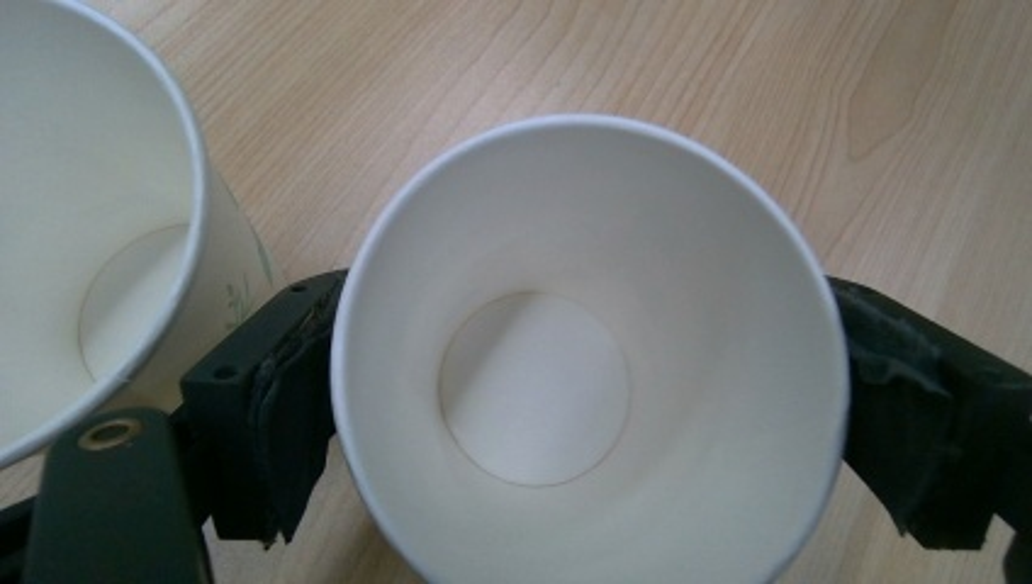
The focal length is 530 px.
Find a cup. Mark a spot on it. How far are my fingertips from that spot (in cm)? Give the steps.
Where the fingertips would meet: at (560, 327), depth ≈ 11.4 cm
Cup: at (590, 368), depth ≈ 14.7 cm
Forward = object depth - fingertip depth = 14.7 - 11.4 = 3.3 cm
Right of the fingertips ≈ 1.1 cm
Down from the fingertips ≈ 1.4 cm
Total distance = √(forward² + right² + down²) = √(3.3² + 1.1² + 1.4²) = 3.7 cm
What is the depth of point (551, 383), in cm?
14.5
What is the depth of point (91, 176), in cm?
11.6
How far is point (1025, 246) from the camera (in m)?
0.184
